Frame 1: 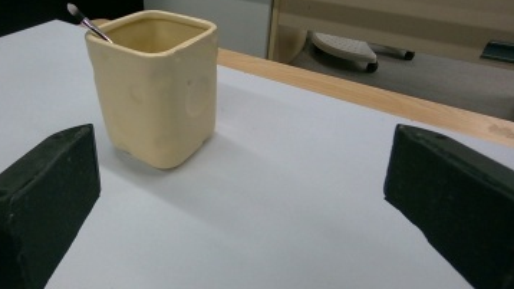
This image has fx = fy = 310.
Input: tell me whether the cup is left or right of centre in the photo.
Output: left
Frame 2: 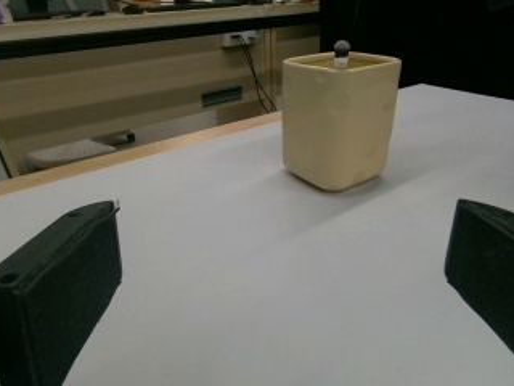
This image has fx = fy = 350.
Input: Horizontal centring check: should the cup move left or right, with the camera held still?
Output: left
